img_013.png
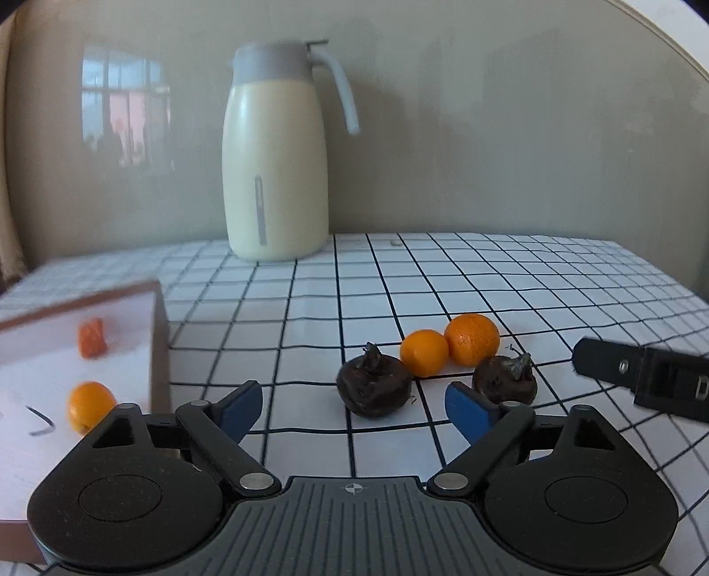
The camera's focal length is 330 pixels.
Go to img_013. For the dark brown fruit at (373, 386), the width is 4.2 centimetres.
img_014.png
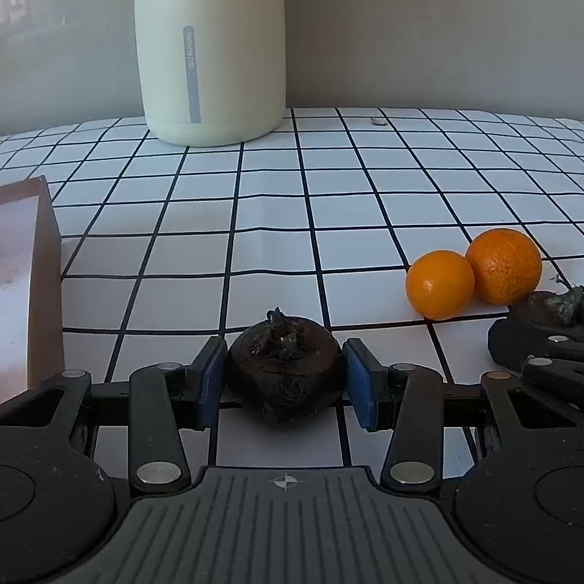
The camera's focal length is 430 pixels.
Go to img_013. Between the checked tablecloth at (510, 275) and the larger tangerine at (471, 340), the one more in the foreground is the larger tangerine.
